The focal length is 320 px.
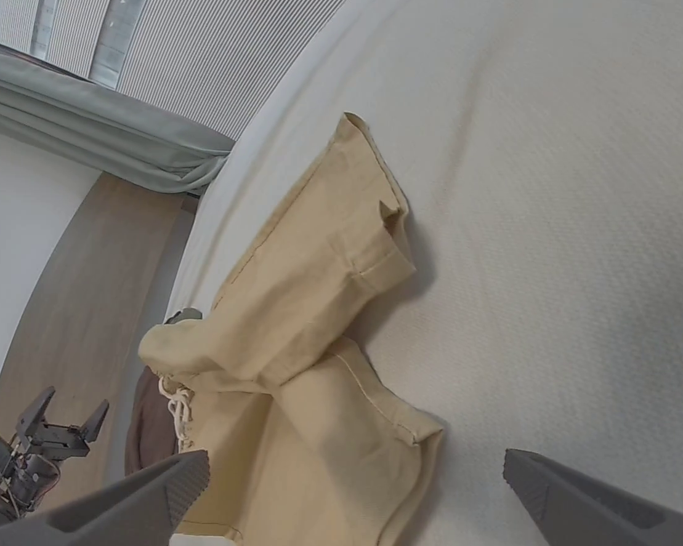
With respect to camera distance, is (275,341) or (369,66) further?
(369,66)

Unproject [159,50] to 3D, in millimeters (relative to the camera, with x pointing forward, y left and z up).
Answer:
(960, 672, 827)

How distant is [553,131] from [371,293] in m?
0.113

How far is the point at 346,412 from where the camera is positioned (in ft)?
0.464

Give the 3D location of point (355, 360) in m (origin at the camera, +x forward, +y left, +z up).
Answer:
(0.165, -0.007, -0.046)

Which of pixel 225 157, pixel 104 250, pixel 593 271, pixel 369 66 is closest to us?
pixel 593 271

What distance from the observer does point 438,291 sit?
14.6cm

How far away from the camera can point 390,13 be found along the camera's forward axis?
1.204 feet

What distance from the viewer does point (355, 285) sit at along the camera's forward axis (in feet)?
0.478

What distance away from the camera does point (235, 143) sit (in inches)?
50.60

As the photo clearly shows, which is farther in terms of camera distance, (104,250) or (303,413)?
(104,250)

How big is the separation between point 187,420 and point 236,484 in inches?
8.05

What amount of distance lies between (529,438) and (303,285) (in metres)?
0.122

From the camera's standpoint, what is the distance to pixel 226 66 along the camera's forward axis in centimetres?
105.6

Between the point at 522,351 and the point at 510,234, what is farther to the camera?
the point at 510,234

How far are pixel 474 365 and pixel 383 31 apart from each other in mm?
420

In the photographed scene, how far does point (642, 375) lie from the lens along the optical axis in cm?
6.7

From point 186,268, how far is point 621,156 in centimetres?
105.5

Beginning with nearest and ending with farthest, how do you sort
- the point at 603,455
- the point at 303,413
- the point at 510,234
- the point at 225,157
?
the point at 603,455, the point at 510,234, the point at 303,413, the point at 225,157

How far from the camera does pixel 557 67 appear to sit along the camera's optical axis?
12.7cm

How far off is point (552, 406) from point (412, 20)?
382mm

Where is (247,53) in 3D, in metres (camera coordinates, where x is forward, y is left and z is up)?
(1.012, 0.341, 0.791)

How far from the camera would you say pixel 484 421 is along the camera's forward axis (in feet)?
0.339
